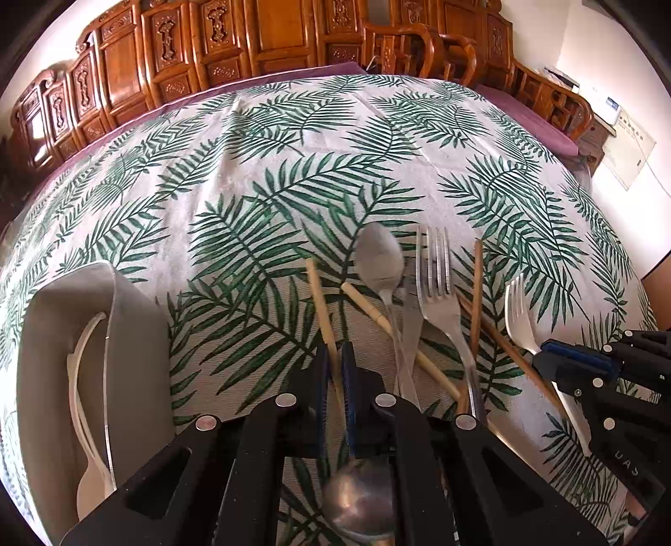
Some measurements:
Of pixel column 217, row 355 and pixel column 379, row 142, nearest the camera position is pixel column 217, row 355.
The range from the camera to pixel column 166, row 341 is 12.7 centimeters.
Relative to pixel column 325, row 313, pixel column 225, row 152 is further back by 8.0 centimeters.
